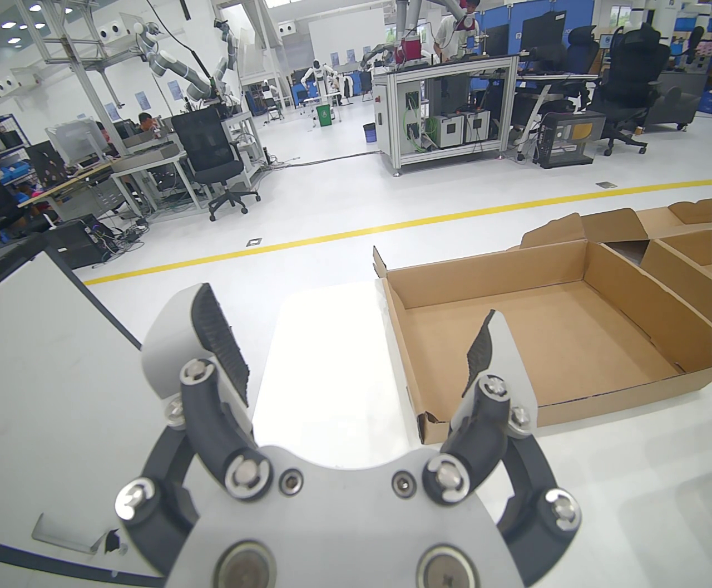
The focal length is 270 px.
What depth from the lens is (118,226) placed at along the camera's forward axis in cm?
319.4

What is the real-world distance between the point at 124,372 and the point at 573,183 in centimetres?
308.0

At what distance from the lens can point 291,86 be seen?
6.230 metres

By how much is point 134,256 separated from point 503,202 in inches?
132.56

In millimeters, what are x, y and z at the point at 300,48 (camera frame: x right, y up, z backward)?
(-1039, 5524, -5590)

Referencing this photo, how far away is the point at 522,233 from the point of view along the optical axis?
1736 millimetres

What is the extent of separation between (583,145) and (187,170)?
421.4 centimetres

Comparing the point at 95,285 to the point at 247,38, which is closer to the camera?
the point at 95,285

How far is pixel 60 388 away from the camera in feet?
1.216

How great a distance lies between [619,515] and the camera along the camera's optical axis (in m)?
0.192

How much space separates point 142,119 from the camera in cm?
386.7

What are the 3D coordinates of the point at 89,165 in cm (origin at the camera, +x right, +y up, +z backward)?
(-307.5, 158.4, -294.0)

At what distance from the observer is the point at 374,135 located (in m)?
4.154

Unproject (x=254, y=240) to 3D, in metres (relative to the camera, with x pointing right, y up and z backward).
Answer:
(-0.810, 0.505, -2.320)

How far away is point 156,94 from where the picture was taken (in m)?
3.715

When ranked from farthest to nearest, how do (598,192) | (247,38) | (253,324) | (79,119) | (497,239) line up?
(247,38)
(79,119)
(598,192)
(497,239)
(253,324)

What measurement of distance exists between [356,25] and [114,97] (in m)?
4.692

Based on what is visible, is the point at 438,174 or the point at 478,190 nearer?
the point at 478,190

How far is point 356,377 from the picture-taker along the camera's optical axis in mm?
350

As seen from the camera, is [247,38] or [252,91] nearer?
[247,38]

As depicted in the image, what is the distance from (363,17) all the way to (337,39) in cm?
65.9

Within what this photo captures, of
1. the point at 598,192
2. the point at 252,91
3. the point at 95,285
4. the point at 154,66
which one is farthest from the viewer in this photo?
the point at 252,91

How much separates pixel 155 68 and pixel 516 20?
3.811 m
